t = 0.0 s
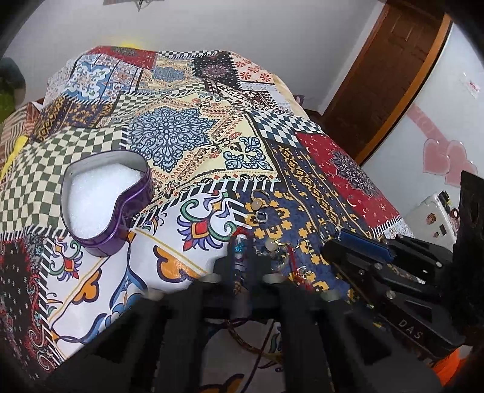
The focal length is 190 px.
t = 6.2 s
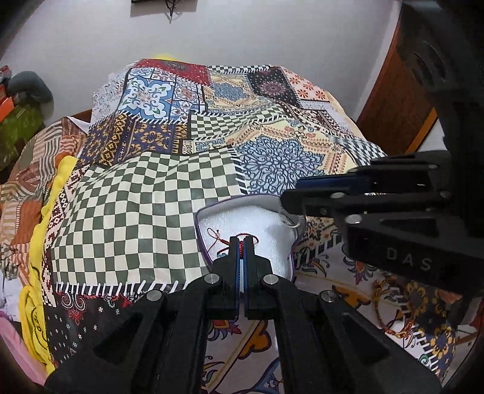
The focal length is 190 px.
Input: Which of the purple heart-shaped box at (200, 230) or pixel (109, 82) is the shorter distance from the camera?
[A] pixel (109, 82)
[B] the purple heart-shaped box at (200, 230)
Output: [B] the purple heart-shaped box at (200, 230)
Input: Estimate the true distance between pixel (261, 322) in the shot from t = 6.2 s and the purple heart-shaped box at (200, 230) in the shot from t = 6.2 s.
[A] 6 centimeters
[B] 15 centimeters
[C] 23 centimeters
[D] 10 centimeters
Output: [D] 10 centimeters
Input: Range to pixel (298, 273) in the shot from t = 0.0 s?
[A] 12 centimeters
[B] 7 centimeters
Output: [A] 12 centimeters
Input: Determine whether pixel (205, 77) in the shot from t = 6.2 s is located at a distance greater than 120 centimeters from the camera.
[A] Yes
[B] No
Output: [B] No
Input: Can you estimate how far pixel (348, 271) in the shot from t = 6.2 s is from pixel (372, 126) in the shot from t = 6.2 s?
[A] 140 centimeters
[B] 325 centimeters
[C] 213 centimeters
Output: [C] 213 centimeters
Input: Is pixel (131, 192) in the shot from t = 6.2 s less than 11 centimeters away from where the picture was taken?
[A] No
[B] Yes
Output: [A] No
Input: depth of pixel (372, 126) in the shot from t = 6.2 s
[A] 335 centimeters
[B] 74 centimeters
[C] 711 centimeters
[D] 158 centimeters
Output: [D] 158 centimeters
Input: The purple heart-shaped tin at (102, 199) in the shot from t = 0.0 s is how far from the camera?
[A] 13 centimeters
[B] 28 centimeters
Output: [A] 13 centimeters
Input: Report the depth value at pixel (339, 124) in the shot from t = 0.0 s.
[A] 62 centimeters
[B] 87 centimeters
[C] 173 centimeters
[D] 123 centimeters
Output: [C] 173 centimeters
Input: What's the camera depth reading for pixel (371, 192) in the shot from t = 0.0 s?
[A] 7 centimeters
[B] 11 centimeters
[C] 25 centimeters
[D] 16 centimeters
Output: [C] 25 centimeters
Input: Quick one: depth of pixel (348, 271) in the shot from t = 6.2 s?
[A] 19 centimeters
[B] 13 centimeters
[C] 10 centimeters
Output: [B] 13 centimeters
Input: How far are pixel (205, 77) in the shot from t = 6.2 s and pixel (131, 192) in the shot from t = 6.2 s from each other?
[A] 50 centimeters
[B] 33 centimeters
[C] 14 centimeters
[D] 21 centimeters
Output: [A] 50 centimeters
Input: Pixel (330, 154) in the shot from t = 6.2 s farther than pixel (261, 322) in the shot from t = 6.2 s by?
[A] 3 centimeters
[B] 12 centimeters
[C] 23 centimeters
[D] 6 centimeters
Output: [B] 12 centimeters
